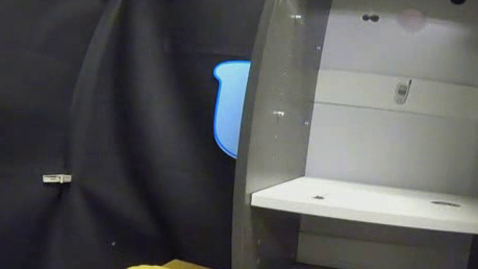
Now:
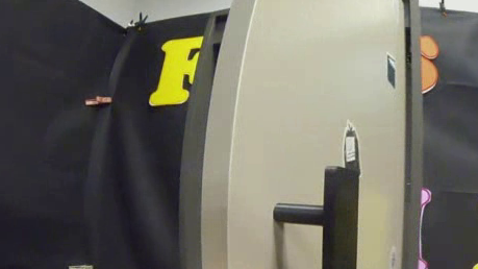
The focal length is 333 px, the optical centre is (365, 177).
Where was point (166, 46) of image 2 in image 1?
out of view
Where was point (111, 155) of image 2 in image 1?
[115, 45]
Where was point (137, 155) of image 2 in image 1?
[148, 43]
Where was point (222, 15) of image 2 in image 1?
out of view
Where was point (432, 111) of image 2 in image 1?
out of view
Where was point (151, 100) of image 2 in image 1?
out of view
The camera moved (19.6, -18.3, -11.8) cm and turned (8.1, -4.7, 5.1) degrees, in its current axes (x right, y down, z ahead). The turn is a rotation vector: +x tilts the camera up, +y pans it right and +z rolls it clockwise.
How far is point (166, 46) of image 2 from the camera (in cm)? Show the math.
Match in image 1: out of view, so can't triangulate
Depth by eye ≈ 100.6 cm
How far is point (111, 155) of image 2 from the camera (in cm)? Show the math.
Match in image 1: (115, 45)
Lens distortion: too large to triangulate
Depth by eye ≈ 94.1 cm
